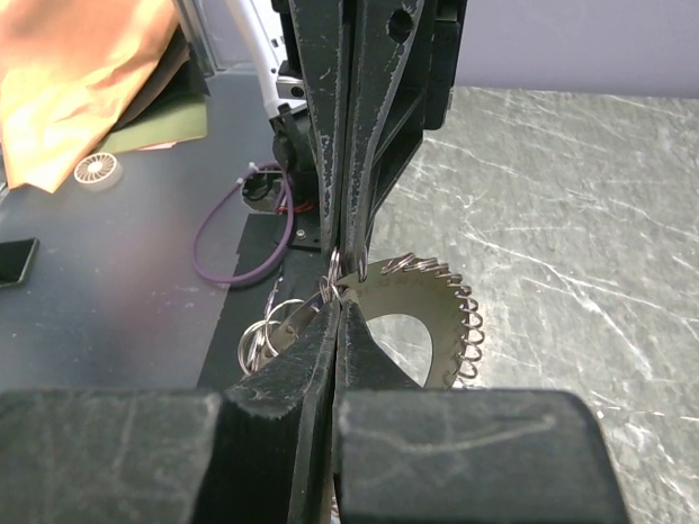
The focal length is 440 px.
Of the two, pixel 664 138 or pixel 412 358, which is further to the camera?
pixel 664 138

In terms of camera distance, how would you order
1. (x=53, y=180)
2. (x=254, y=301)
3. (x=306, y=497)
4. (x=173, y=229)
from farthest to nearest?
(x=53, y=180), (x=173, y=229), (x=254, y=301), (x=306, y=497)

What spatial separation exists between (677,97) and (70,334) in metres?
0.949

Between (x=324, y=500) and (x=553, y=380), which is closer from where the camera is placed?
(x=324, y=500)

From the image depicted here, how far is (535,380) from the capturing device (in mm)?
453

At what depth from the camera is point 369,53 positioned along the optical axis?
0.138 meters

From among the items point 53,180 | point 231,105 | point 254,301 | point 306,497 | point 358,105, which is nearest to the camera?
point 306,497

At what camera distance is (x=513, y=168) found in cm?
61.6

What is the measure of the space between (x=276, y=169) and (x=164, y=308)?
0.811ft

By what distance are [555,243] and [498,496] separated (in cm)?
57.0

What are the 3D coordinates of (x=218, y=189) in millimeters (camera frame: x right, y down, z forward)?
(-184, -103, 626)

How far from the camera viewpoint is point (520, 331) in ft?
1.585

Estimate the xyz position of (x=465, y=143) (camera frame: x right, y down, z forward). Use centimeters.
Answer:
(17.2, -17.6, 65.0)

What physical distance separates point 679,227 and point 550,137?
209 mm

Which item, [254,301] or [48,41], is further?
[48,41]

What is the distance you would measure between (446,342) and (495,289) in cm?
35.1

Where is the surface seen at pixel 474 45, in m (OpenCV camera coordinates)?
(0.200, -0.346, 0.695)

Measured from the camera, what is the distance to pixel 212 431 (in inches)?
1.30

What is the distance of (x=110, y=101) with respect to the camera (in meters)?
0.711

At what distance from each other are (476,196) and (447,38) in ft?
1.482

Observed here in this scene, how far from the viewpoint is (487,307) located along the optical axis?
0.502m

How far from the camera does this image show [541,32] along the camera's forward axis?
661 millimetres

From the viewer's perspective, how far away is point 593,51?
0.674m
